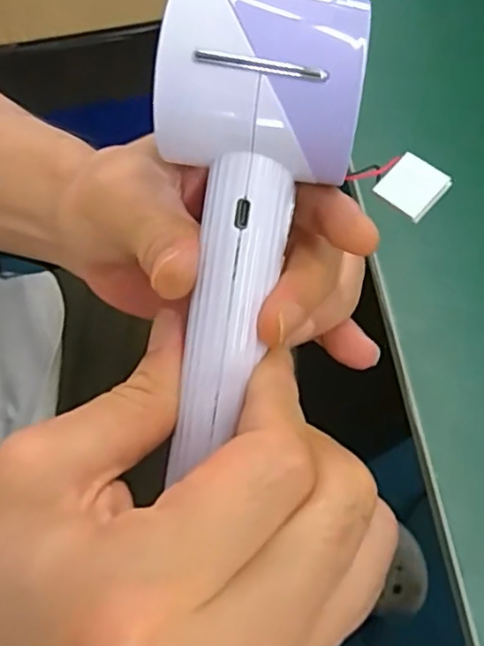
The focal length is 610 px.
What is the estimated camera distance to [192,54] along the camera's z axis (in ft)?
0.54

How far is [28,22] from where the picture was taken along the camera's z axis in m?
0.50

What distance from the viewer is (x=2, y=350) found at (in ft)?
1.36

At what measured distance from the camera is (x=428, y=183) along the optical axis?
0.20 m

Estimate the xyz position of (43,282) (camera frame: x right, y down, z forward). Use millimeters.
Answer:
(-135, -36, 468)

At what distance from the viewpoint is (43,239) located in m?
0.30

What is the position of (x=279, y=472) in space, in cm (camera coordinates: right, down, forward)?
(1.1, 3.4, 16.1)

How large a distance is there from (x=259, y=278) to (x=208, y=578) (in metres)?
0.08

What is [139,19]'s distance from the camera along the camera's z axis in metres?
0.51

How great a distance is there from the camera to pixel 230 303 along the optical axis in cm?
19.6

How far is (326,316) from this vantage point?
0.22 metres

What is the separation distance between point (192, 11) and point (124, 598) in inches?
5.69

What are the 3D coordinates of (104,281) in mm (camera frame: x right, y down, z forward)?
(-55, -21, 275)

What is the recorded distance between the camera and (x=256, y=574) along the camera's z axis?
0.16 meters

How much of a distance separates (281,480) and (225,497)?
13 mm
